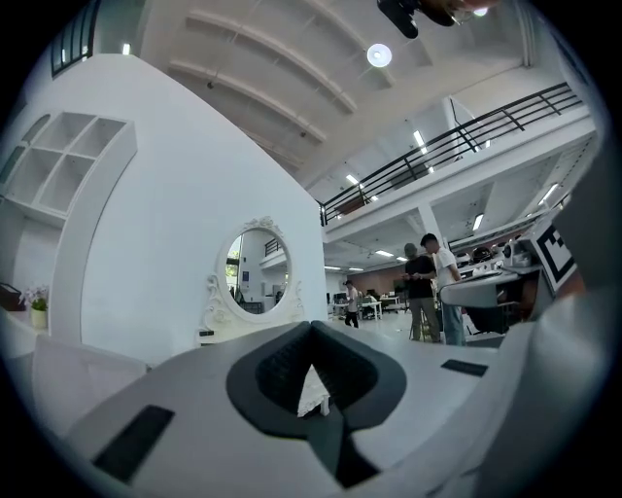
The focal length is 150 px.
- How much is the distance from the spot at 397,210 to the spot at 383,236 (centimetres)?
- Approximately 160.3cm.
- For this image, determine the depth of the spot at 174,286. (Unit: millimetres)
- Approximately 590mm.
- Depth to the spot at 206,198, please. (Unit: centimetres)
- Approximately 81.4cm.
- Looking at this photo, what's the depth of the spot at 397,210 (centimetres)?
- Approximately 257.2cm.
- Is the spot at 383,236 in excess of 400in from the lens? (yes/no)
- No.
